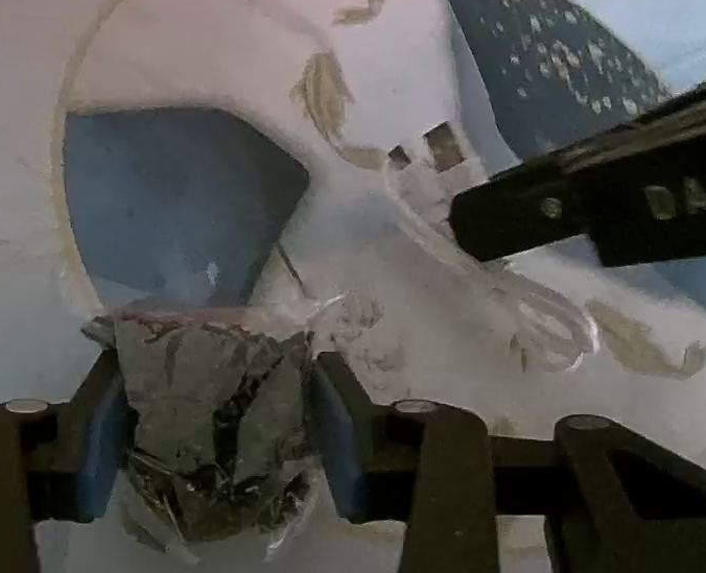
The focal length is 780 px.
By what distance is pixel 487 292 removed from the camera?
225mm

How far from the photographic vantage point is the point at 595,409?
0.218m

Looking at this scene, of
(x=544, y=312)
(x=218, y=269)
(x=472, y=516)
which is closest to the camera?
(x=472, y=516)

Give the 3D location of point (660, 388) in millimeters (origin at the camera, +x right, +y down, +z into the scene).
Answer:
(96, 33, 229)

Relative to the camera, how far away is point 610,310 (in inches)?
9.34

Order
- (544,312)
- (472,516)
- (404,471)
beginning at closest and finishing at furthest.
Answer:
(472,516) → (404,471) → (544,312)

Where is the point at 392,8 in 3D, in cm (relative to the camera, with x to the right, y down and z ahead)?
(1.6, -10.1, 27.7)

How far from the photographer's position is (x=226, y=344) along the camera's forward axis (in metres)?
0.148

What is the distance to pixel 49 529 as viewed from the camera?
15.3 cm

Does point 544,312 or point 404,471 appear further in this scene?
point 544,312

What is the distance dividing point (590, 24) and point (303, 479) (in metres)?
0.248

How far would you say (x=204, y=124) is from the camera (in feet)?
0.732

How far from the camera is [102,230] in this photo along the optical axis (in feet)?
0.643

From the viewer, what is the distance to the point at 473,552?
0.074 meters

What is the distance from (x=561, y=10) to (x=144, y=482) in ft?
0.857

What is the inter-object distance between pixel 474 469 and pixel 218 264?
0.125 m

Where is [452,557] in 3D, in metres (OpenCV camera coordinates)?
(0.010, 0.027, 0.073)

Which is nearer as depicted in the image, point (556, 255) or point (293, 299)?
point (293, 299)

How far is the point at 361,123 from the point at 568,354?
0.095m

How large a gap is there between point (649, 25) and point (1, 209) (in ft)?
0.942

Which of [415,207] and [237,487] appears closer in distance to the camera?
[237,487]

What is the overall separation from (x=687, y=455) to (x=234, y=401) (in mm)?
149

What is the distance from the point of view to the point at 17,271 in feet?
0.599
